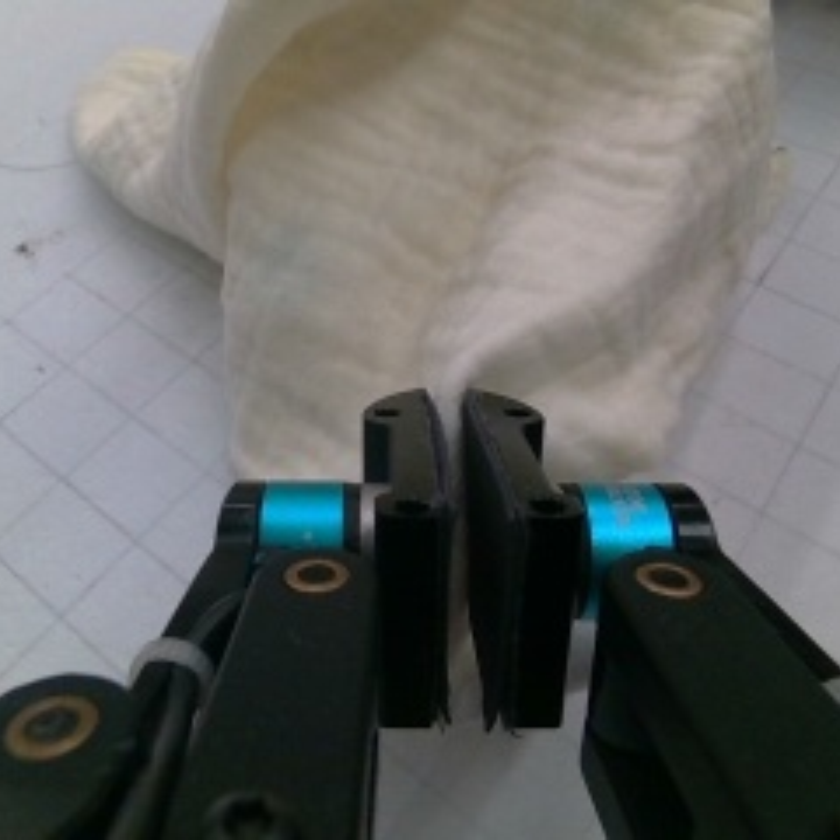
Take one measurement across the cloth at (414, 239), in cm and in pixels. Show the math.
Real size ~ 13.8 cm
Opposite edges: (183, 239), (750, 239)
Size in the image = 750 - 183 = 567 px
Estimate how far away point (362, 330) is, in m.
0.151
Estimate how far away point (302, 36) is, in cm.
16.3
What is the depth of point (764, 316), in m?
0.179
